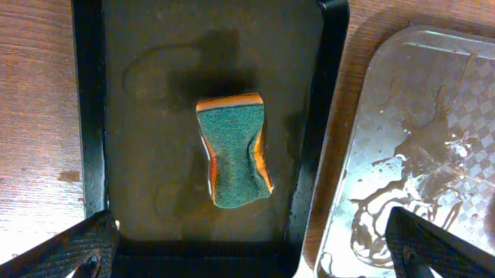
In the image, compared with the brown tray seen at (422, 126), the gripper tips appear lower.
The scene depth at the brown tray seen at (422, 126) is 28 centimetres.
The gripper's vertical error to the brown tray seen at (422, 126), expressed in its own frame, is 5 centimetres down.
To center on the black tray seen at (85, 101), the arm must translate left.
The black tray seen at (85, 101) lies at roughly 20 centimetres from the camera.
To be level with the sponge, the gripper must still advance 13 centimetres.
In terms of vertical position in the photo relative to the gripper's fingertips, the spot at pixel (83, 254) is further down.
